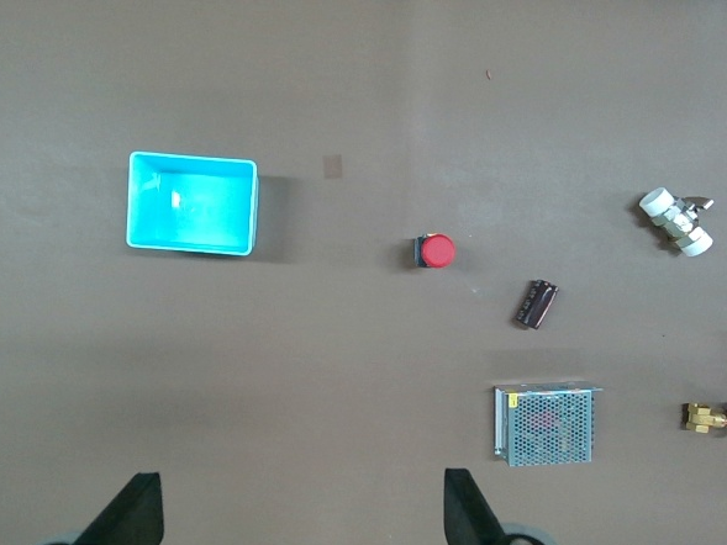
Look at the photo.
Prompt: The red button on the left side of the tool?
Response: no

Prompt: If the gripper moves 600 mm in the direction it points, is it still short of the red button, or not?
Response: no

